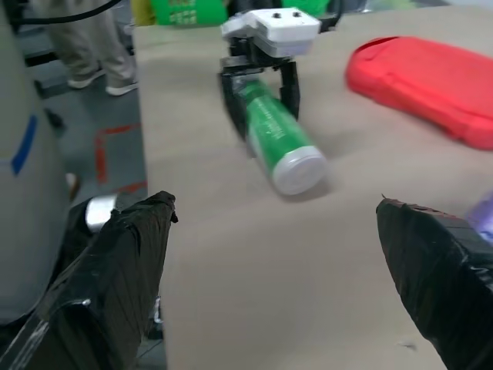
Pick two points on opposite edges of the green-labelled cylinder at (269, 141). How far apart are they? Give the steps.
True size: about 4.8 cm
Opposite edges: (255, 153), (295, 121)
Size in pixels = sqrt((295 - 255)^2 + (153 - 121)^2) = 51 px
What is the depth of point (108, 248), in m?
0.06
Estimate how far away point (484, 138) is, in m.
0.33
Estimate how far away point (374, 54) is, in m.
0.42
